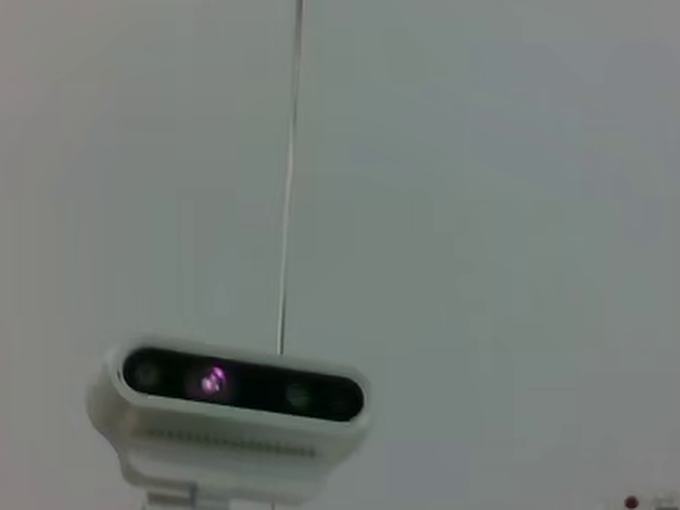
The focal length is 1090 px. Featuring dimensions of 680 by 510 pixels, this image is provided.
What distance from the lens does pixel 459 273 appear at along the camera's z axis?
0.771 m

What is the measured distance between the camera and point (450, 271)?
0.770m

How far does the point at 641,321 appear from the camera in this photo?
78.5 cm

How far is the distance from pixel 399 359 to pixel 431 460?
0.246ft

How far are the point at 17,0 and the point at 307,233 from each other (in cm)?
24.5

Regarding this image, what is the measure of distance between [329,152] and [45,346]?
9.14 inches

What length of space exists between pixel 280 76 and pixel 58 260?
0.195m

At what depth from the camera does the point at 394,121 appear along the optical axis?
2.515 ft

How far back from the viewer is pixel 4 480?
0.724 m

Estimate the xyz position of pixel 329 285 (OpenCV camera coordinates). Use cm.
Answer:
(-0.8, 2.1, 75.9)

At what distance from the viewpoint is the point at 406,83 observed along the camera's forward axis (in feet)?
2.518

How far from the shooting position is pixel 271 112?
0.757 m

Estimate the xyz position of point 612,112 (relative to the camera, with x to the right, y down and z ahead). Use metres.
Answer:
(0.195, -0.102, 0.784)

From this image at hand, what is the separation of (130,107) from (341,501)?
30.7 cm

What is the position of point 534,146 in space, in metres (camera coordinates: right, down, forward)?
(0.139, -0.077, 0.778)

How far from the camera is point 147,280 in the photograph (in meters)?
0.743

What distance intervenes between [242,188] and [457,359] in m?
0.193

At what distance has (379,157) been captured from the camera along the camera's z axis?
765mm
